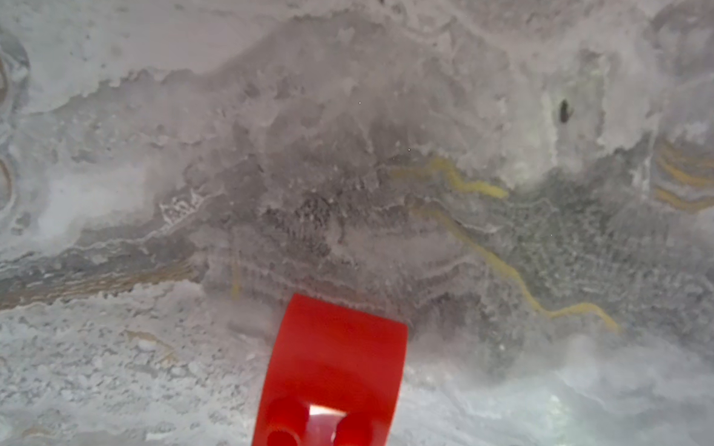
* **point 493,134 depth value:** 9.6 centimeters
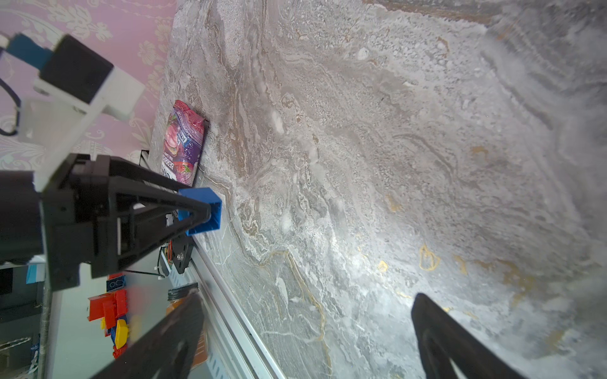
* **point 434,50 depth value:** 15.4 centimeters
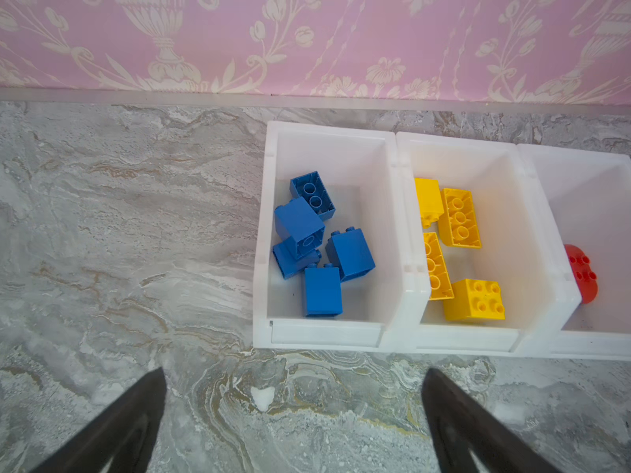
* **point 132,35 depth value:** 28.3 centimeters
